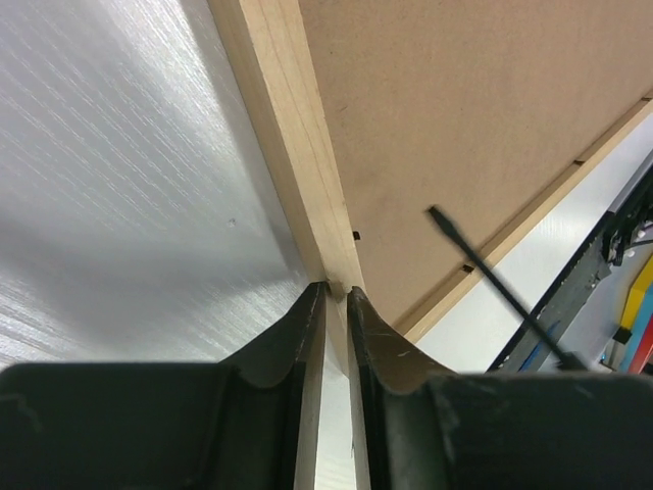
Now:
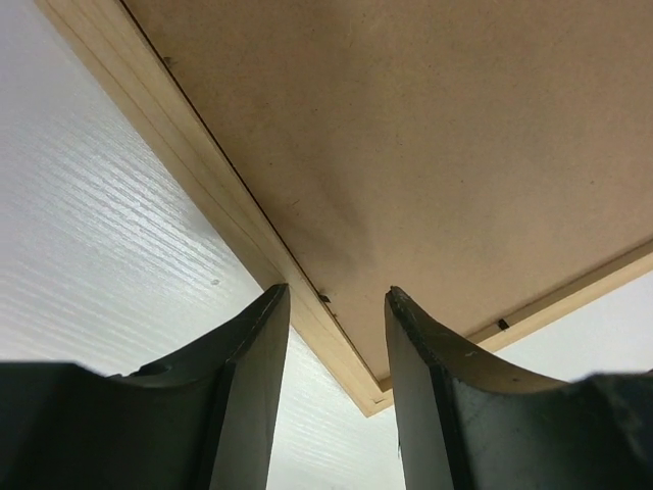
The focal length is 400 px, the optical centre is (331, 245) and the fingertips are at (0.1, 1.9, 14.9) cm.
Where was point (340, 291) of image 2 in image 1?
[366, 232]
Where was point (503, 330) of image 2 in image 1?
[469, 273]
